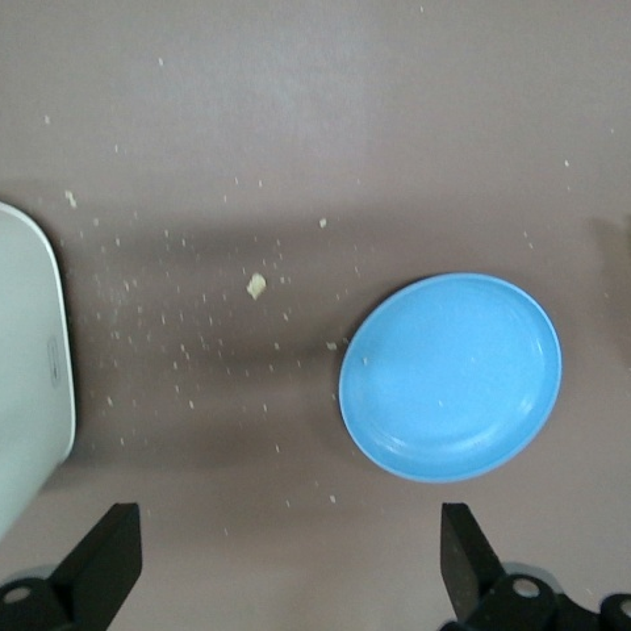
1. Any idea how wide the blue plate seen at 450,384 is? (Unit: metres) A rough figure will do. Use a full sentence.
The real width of the blue plate seen at 450,384 is roughly 0.20 m.
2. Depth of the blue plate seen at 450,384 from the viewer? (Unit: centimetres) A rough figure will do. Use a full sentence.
The blue plate seen at 450,384 is at a depth of 46 cm.
